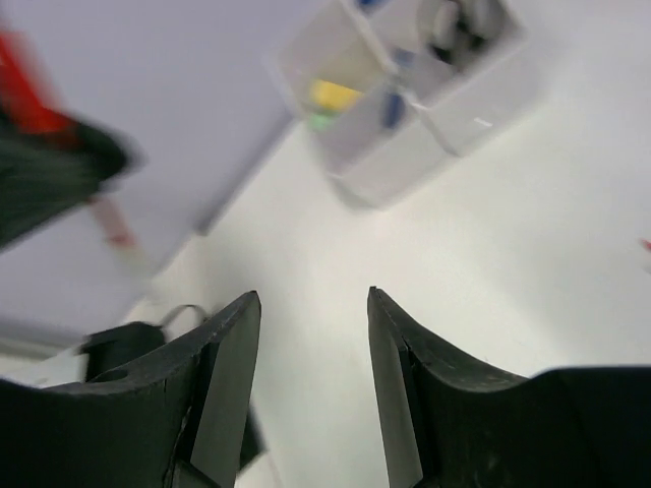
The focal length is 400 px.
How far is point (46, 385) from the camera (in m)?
0.353
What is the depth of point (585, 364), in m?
0.245
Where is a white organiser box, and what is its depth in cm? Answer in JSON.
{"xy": [344, 46], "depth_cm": 36.7}
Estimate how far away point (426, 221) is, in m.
0.365
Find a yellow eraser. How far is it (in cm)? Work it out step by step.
Pixel: (333, 97)
Opposite edges: (312, 90), (353, 103)
Apparent size = sqrt((353 - 312)**2 + (103 - 90)**2) = 43 px
Actual size ~ 4.0 cm
Distance from the camera = focal length * actual size / apparent size = 400 * 4.0 / 43 = 37.2 cm
